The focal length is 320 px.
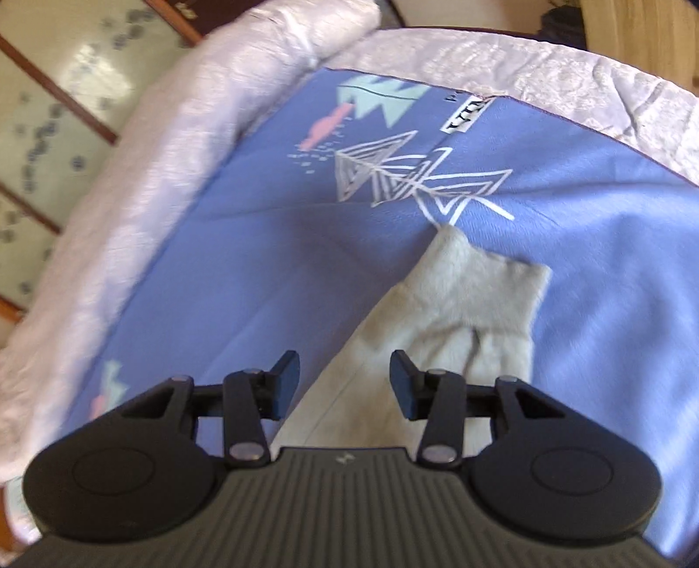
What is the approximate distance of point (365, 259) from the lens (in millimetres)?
228

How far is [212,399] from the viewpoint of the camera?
84 mm

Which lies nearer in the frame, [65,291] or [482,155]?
[482,155]

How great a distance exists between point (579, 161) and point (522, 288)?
0.10m

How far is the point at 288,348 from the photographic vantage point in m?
0.23

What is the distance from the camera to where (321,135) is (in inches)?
13.19

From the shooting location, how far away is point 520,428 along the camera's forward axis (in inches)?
2.35

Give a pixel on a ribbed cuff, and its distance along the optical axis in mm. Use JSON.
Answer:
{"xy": [481, 289], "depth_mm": 172}

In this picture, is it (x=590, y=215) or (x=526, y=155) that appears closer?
(x=590, y=215)

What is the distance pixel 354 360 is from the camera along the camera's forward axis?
19.3 centimetres

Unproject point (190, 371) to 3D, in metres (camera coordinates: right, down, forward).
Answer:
(-0.150, 0.085, 0.285)

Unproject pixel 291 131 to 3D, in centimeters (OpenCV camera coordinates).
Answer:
(-6.8, -19.0, 38.0)

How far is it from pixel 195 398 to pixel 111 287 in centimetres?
48.9

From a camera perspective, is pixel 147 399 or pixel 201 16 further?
pixel 201 16

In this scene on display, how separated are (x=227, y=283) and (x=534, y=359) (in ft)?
0.88

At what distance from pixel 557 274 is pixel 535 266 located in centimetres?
1.4

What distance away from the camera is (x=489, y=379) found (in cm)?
14.8

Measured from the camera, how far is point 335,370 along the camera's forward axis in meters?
0.20
